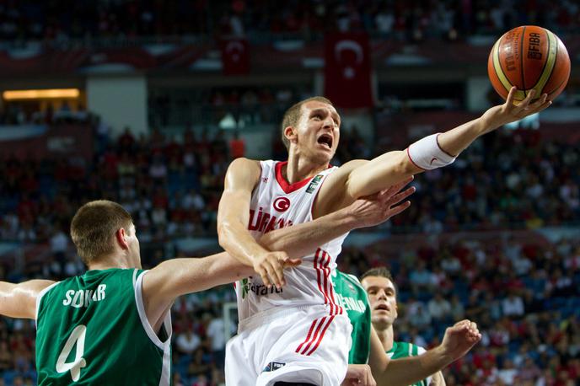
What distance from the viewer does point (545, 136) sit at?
54719mm

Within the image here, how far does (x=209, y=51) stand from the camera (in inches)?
2197

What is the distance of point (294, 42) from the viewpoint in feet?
187

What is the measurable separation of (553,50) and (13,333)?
79.4ft

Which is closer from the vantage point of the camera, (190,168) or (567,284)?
(567,284)

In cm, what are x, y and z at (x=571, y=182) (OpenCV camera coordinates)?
(765, -29, 4928)

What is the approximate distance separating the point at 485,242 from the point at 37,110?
929 inches

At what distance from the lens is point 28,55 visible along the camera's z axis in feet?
182

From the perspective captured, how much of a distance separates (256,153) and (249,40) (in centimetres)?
481

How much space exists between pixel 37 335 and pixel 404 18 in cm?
5064

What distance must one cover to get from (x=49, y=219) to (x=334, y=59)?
13215 millimetres

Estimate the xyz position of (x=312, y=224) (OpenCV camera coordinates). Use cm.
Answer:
(12, 17, 960)

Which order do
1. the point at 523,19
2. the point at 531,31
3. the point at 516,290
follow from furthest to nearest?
1. the point at 523,19
2. the point at 516,290
3. the point at 531,31

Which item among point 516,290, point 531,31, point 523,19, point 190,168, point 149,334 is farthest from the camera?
point 523,19

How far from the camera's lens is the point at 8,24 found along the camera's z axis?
57.1 m

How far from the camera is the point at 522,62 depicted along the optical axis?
1025 cm

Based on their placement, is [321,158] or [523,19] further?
[523,19]

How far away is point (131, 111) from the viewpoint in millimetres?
56469

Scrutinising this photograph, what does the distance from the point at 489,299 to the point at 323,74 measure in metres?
20.8

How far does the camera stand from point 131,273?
9.02 m

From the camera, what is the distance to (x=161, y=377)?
9.06 m

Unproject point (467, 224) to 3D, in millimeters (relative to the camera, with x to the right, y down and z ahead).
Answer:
(4362, 777, 44500)

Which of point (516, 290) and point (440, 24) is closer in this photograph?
point (516, 290)
